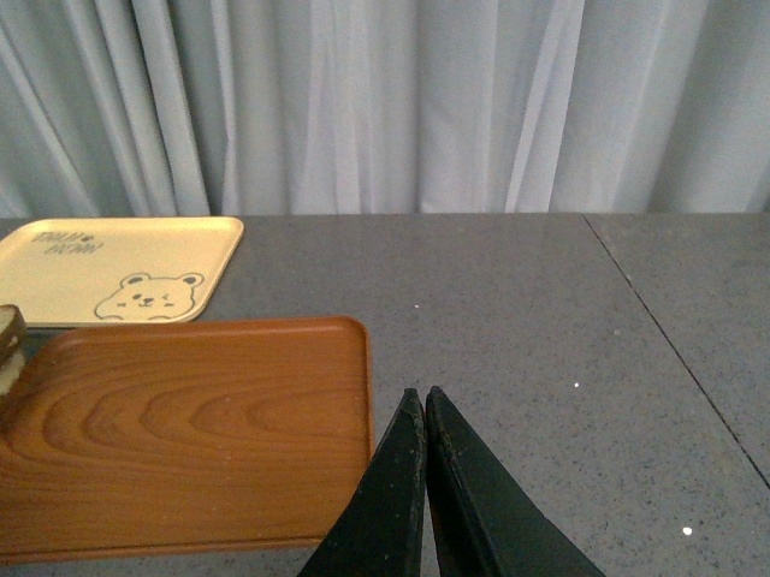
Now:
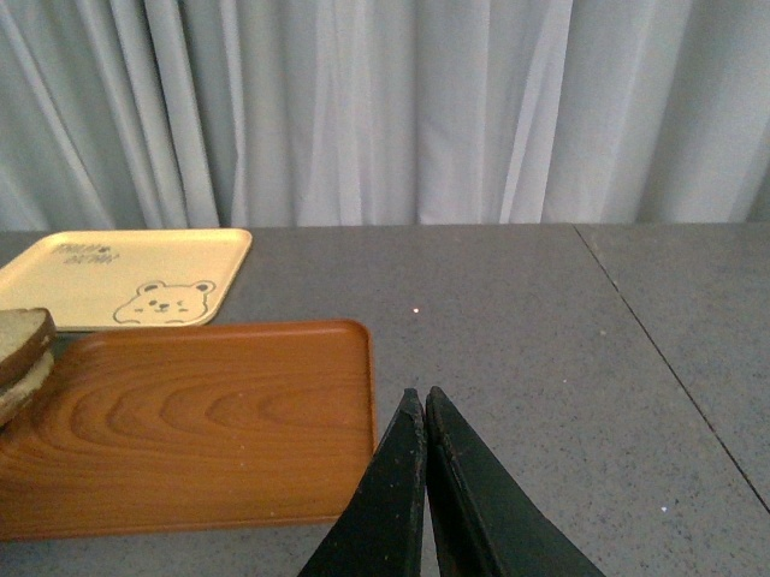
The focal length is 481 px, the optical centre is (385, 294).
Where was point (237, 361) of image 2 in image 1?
[225, 361]
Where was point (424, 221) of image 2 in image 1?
[425, 210]
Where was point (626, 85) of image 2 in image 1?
[644, 65]
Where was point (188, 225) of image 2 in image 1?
[176, 212]
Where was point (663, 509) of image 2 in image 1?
[686, 531]
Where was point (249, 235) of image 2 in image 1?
[240, 223]
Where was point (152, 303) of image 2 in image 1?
[136, 297]
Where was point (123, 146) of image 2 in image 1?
[106, 128]
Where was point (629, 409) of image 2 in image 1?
[647, 417]
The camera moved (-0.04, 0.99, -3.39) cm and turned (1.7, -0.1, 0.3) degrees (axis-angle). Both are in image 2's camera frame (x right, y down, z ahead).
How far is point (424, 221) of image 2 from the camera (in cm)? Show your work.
In image 1: (425, 210)
Lens distortion: small
With the camera's turn undone = (425, 210) rotated by (-1.7, 0.1, -0.3) degrees = (425, 224)
Parallax in y = 224 − 221 = 3 px, too small to triangulate
Depth by eye ≈ 72.4 cm
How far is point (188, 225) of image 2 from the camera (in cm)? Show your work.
In image 1: (176, 212)
Lens distortion: small
With the camera's turn undone = (176, 212) rotated by (-1.7, 0.1, -0.3) degrees = (178, 228)
Parallax in x = 178 − 188 = -10 px
Pixels from centre = 178 − 385 = -207 px
Depth = (focal length × move right − pixels from centre × move ahead) ÷ parallax = (481 × (-0.04) − (-207) × (-3.39)) ÷ (-10) = (-19.24 − 701.73) ÷ (-10) = -720.97 ÷ (-10) = 72.1 cm
